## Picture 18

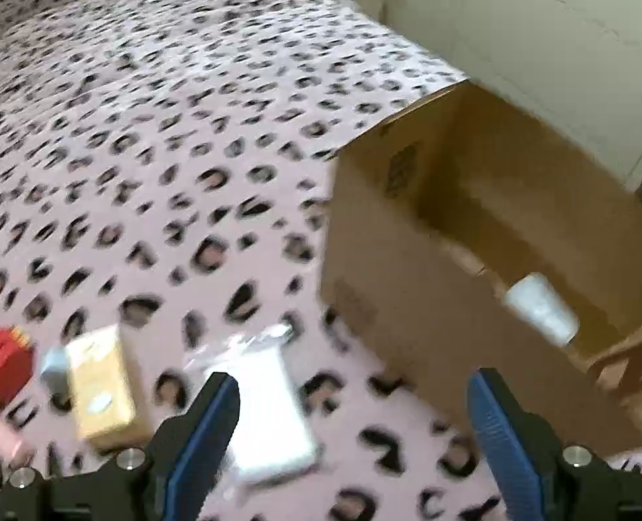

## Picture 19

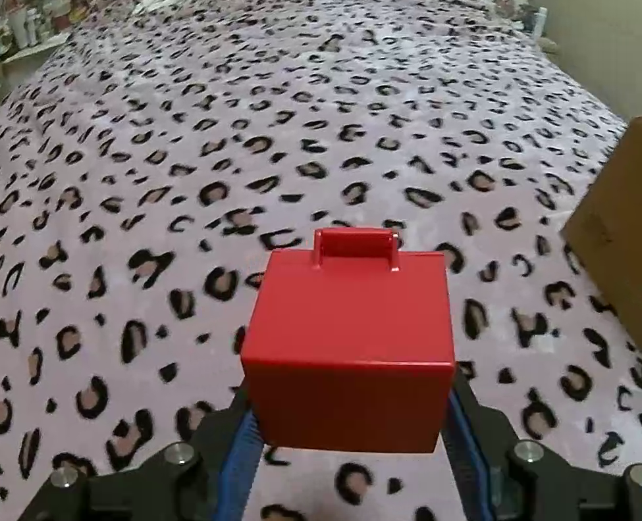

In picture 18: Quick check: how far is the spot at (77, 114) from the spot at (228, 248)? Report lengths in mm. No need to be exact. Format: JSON {"result_mm": 423}
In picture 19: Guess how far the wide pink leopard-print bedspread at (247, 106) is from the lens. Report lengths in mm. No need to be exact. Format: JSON {"result_mm": 541}
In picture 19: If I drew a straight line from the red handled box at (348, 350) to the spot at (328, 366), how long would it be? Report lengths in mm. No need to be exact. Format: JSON {"result_mm": 6}
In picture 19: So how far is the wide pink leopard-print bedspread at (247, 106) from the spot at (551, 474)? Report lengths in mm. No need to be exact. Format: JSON {"result_mm": 567}
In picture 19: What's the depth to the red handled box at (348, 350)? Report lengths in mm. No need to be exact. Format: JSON {"result_mm": 86}
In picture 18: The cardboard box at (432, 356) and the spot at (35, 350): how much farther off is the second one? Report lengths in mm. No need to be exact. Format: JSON {"result_mm": 58}
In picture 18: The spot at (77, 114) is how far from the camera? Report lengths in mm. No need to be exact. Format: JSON {"result_mm": 541}
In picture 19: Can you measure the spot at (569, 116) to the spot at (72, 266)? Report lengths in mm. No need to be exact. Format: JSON {"result_mm": 801}
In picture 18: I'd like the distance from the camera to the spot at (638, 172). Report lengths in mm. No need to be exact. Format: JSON {"result_mm": 799}
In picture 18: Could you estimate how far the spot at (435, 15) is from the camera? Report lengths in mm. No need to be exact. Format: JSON {"result_mm": 1275}
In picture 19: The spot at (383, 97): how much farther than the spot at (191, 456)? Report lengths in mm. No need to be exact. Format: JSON {"result_mm": 503}
